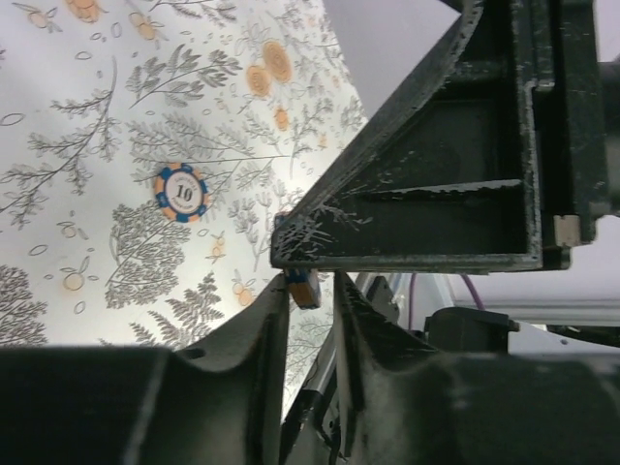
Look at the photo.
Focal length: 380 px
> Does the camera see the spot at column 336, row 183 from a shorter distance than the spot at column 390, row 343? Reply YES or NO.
NO
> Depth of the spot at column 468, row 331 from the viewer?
About 333 mm
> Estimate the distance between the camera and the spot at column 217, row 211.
About 277 mm
